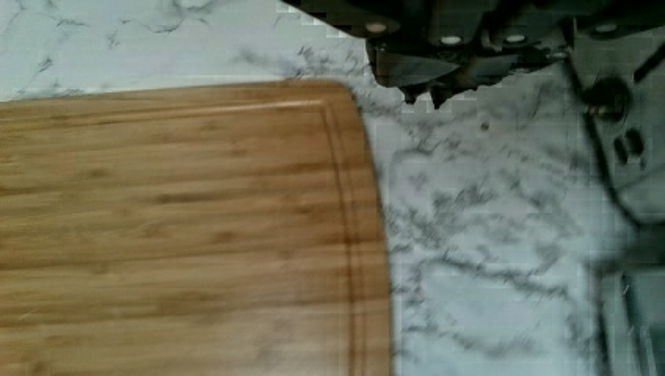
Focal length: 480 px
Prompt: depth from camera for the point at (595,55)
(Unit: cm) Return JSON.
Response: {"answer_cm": 31.9}

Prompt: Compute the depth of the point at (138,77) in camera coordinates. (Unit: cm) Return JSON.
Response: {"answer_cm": 38.0}

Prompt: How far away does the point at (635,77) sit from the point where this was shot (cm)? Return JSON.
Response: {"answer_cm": 28.5}

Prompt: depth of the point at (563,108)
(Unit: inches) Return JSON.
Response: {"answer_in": 14.4}

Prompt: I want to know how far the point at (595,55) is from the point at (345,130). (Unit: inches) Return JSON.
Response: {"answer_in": 6.8}

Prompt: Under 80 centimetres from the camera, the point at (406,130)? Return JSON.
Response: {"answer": true}

